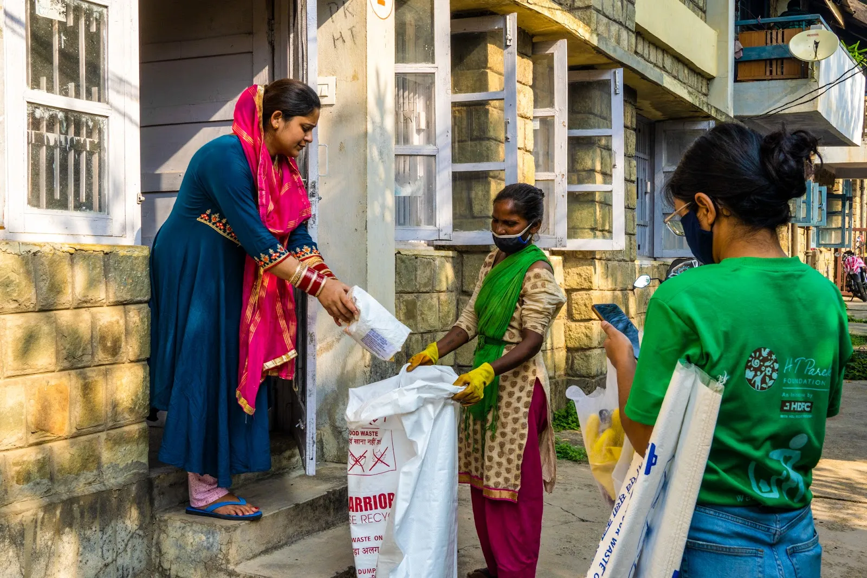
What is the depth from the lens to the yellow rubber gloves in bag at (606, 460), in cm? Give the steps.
Edge pixels: (604, 409), (604, 495)
True span across the view: about 20.8 cm
Span in the image = 495 - 409 = 86 px
Focal length: about 890 px
Depth = focal length * true span / span in the image = 890 * 20.8 / 86 = 215.3 cm
